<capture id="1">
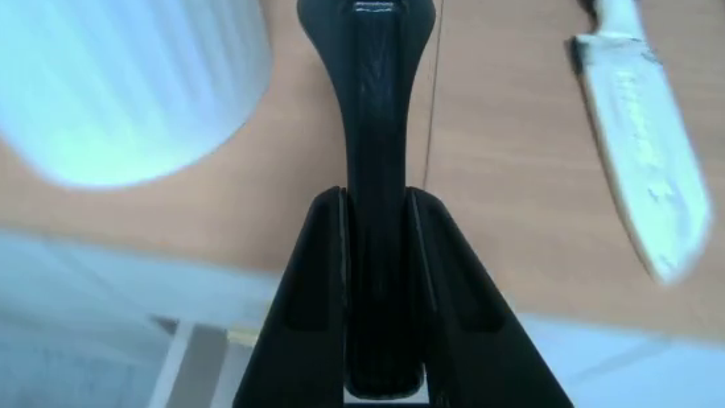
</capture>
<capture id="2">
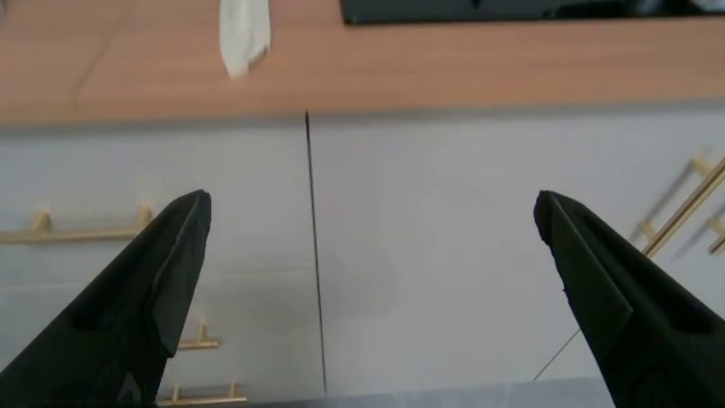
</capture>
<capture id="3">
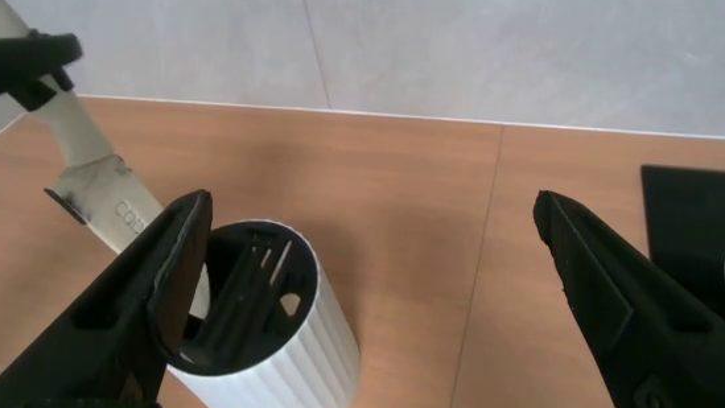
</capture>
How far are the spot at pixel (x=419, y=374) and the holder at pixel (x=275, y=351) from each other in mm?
~242mm
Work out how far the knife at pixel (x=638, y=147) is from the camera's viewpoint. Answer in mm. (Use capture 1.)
~273mm
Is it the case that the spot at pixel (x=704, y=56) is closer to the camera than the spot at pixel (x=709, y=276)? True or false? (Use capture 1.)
false
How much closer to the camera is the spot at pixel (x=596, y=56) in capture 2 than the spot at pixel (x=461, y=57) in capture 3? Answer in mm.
339mm
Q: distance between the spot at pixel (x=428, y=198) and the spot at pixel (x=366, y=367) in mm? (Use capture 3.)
~281mm
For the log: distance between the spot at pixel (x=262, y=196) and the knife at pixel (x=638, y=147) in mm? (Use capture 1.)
~233mm
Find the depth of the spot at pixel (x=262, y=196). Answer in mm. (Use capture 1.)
~252mm
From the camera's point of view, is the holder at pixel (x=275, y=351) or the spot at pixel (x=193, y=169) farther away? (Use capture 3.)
the spot at pixel (x=193, y=169)
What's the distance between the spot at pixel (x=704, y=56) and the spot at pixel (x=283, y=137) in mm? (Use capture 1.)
~335mm
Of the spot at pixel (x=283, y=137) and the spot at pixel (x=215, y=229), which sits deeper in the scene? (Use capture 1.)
the spot at pixel (x=283, y=137)
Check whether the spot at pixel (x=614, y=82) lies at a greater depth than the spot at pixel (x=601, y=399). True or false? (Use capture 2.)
false
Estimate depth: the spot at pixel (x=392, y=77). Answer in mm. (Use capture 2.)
~333mm
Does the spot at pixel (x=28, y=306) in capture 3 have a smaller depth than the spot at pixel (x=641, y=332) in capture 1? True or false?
false
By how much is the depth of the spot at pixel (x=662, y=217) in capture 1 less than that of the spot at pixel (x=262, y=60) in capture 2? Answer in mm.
78mm
